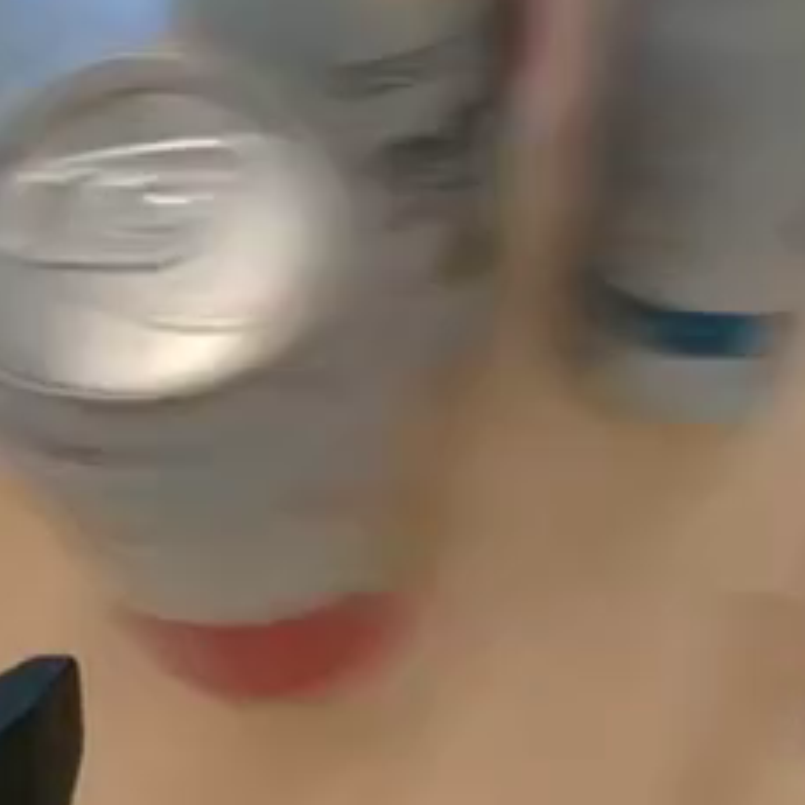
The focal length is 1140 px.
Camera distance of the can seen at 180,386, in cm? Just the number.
13.8

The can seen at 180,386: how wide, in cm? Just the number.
5.5

